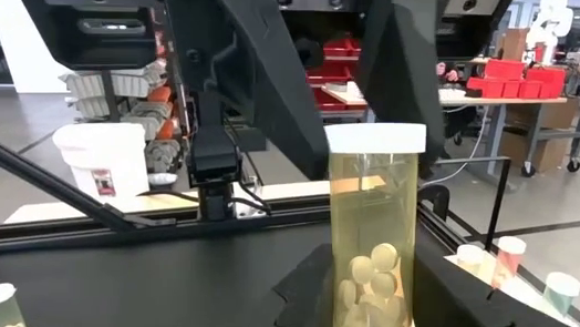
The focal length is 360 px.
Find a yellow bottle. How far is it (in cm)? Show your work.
Pixel: (376, 249)
Edge pixels: (332, 246), (414, 246)
Apparent span = 414 - 332 = 82 px
Actual span ~ 2.1 cm
Depth = focal length * actual span / apparent span = 360 * 2.1 / 82 = 9.2 cm
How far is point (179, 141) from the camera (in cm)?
324.1
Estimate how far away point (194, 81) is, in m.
0.136
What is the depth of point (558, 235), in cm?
228.1
